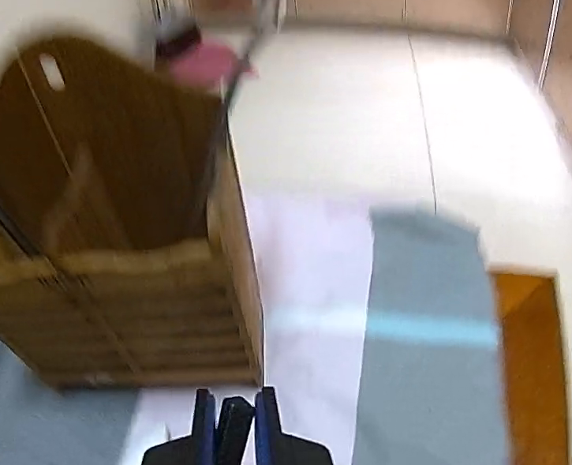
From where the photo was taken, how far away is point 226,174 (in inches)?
8.07

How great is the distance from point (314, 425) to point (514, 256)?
76.5cm

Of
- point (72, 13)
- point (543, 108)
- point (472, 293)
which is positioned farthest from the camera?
point (543, 108)

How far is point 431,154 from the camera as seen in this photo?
1.11 m

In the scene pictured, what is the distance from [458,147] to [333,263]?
0.91m

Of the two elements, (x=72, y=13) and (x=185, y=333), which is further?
(x=72, y=13)

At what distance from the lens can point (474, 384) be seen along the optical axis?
0.26 m

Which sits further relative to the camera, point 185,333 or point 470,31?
point 470,31

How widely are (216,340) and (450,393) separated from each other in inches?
5.33

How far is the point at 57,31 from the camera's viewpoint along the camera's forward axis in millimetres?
177

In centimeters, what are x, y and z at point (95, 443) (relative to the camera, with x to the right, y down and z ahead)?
(-11.2, 12.4, 25.3)

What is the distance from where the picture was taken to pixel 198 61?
1.41 m

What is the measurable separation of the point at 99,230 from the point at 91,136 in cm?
4.5

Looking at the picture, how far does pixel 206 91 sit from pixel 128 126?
0.04 meters

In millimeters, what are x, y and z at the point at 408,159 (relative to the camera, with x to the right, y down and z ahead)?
(285, -173, 1100)

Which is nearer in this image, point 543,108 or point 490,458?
point 490,458

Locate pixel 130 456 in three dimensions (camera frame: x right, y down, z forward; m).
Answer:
(-0.087, 0.127, 0.246)

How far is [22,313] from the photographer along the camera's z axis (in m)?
0.21

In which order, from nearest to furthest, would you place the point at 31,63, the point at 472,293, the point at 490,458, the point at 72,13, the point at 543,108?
the point at 31,63, the point at 490,458, the point at 472,293, the point at 72,13, the point at 543,108

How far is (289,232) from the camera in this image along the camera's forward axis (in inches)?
13.95

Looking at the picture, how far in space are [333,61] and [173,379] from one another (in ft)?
4.45

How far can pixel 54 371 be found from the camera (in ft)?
0.86

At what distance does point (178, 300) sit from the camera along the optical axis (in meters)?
0.20
